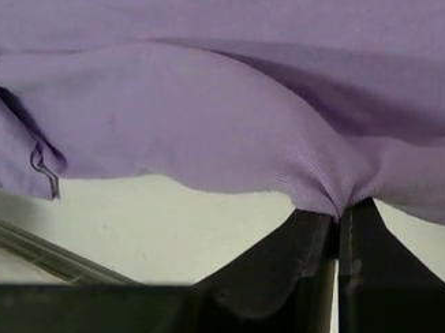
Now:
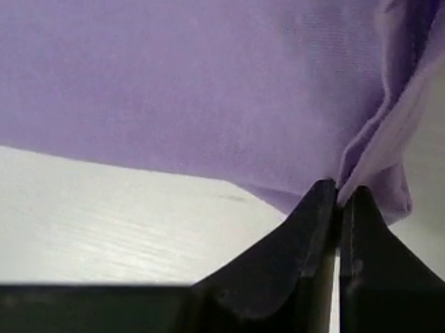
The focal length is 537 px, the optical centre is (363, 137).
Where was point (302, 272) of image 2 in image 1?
on the gripper
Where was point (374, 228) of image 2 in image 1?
on the gripper
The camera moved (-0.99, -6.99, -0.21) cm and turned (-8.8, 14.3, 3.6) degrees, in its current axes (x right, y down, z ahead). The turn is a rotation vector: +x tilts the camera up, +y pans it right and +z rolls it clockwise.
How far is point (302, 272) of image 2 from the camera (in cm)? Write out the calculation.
Match in image 1: it moves with the camera, so can't triangulate
Depth by eye ≈ 8.5 cm
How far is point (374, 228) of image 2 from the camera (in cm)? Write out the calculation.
Match in image 1: it moves with the camera, so can't triangulate
Depth by eye ≈ 10.7 cm
